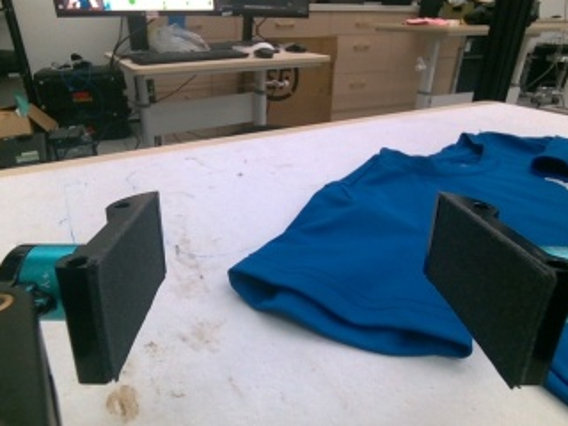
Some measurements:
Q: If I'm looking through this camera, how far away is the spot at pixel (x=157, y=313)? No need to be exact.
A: 18 centimetres
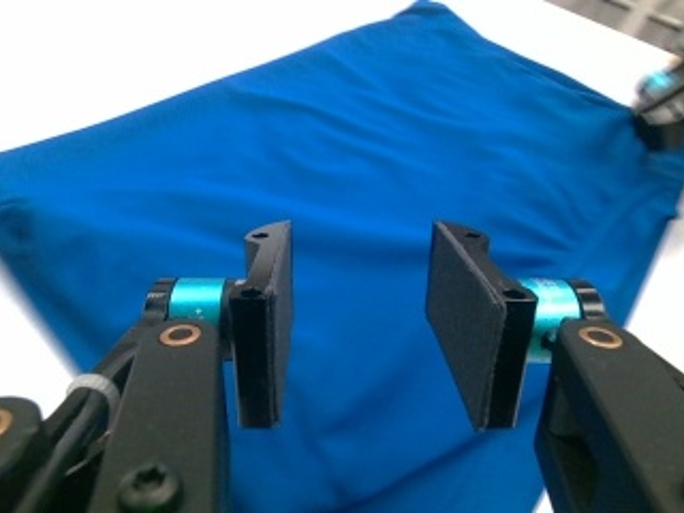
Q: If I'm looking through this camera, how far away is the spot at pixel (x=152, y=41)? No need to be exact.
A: 27 centimetres
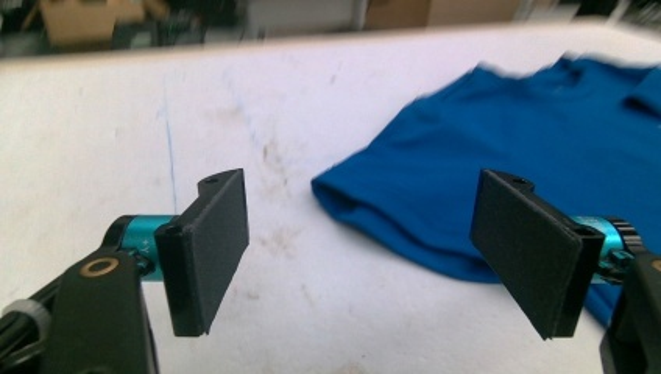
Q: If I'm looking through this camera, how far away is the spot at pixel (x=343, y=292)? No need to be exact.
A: 14 centimetres
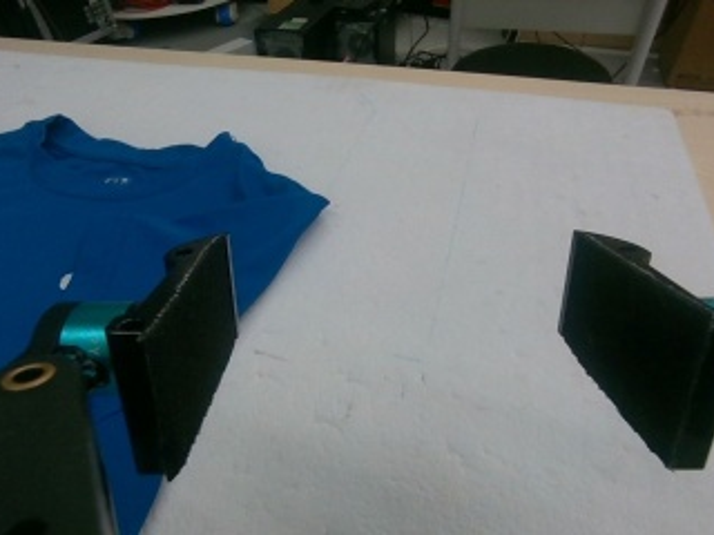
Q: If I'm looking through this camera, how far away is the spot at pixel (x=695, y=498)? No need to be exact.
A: 15 centimetres
